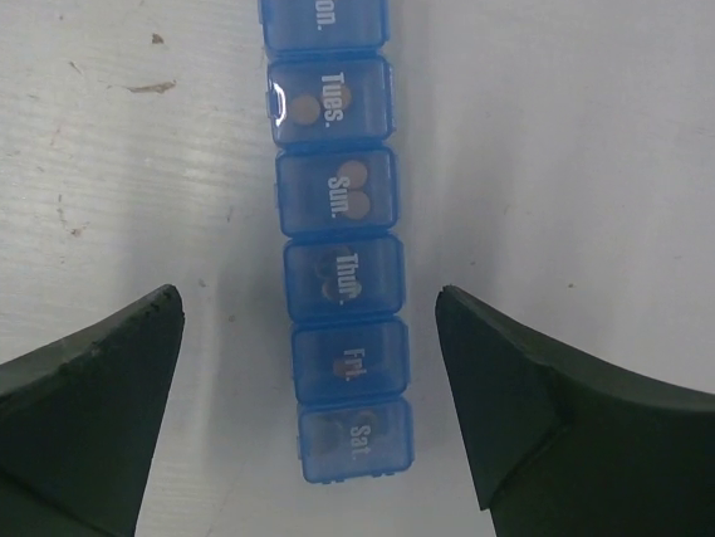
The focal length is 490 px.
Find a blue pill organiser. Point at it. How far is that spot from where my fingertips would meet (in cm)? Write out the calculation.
Where the fingertips would meet: pixel (310, 296), depth ≈ 14.9 cm
Blue pill organiser: pixel (331, 102), depth ≈ 15.4 cm
Ahead = object depth - fingertip depth = 15.4 - 14.9 = 0.5 cm
Right of the fingertips ≈ 0.7 cm
Down from the fingertips ≈ -6.0 cm
Straight-line distance = √(ahead² + right² + down²) = √(0.5² + 0.7² + (-6.0)²) = 6.1 cm
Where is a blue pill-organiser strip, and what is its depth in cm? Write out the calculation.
Pixel: (322, 5)
Edge pixels: (281, 222), (399, 214)
Span in the image = √((399 - 281)² + (222 - 214)²) = 118 px
Real span ≈ 3.8 cm
Distance = focal length · real span / span in the image = 490 · 3.8 / 118 = 15.8 cm
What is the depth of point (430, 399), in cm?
19.0
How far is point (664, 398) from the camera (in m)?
0.066
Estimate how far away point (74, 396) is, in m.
0.085
